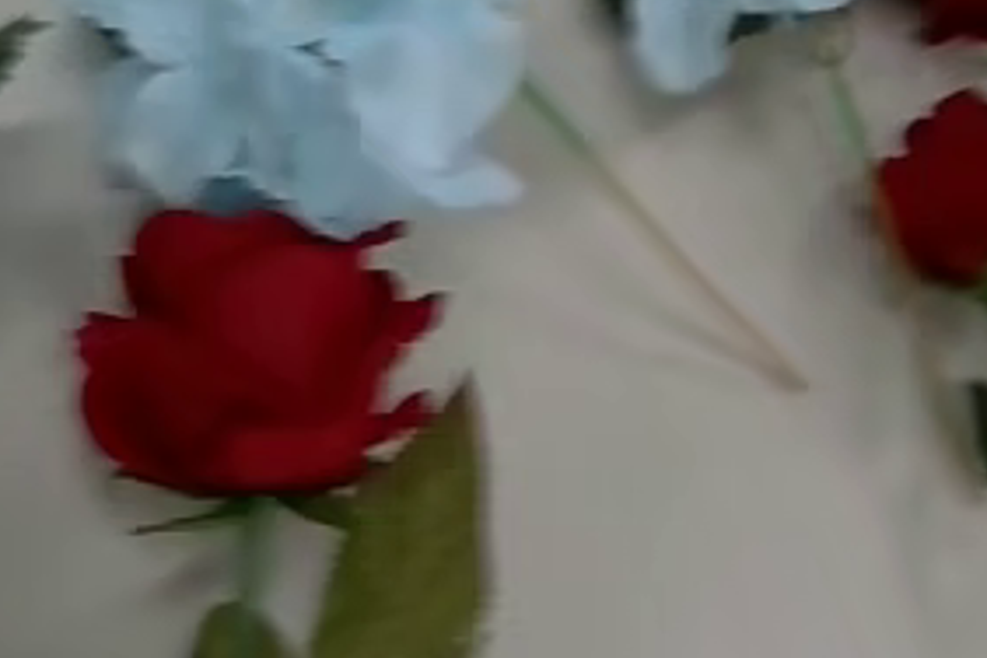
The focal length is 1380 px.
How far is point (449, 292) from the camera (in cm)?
38.9
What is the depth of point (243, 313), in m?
0.28
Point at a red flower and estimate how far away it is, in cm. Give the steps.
Position in the image: (253, 355)
Edge pixels: (78, 355), (404, 355)
Apparent span = 404 - 78 = 326 px
True span ~ 7.0 cm
Distance = focal length * true span / apparent span = 1380 * 7.0 / 326 = 29.6 cm
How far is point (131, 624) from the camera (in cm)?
32.1
